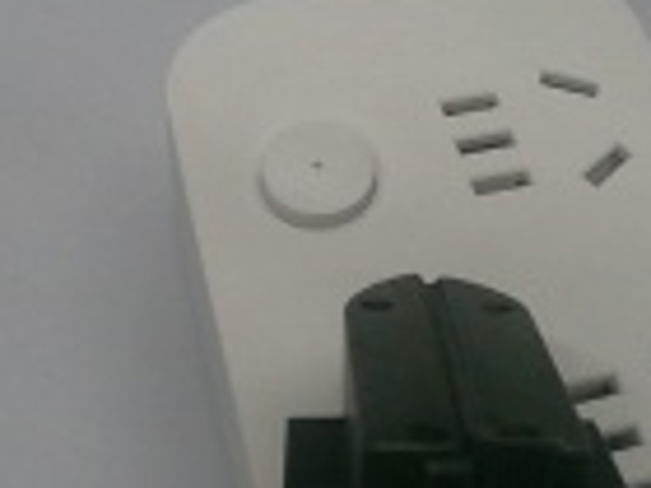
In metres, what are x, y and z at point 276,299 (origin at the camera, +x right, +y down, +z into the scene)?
(-0.006, 0.007, 0.117)

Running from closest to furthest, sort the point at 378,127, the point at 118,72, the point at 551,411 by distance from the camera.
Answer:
the point at 551,411
the point at 378,127
the point at 118,72

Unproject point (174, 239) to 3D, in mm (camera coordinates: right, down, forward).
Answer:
(-23, -1, 157)

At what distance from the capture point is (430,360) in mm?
78

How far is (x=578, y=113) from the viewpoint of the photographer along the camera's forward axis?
133 mm

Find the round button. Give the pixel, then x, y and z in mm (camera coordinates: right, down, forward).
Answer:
[318,178], at (-1, -8, 124)

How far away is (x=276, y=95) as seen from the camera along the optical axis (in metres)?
0.133

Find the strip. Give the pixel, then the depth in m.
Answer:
[388,99], 0.133 m

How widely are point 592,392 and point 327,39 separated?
2.31 inches

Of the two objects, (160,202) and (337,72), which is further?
(160,202)

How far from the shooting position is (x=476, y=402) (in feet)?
0.233

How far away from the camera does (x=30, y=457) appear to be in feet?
0.450

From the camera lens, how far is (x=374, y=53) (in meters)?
0.137

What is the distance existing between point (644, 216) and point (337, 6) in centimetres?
5.0

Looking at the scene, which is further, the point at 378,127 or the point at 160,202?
the point at 160,202

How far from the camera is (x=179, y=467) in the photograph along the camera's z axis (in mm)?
138

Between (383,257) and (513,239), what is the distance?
1.6 cm

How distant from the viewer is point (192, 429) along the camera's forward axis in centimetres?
14.1

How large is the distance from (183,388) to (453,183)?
0.161ft
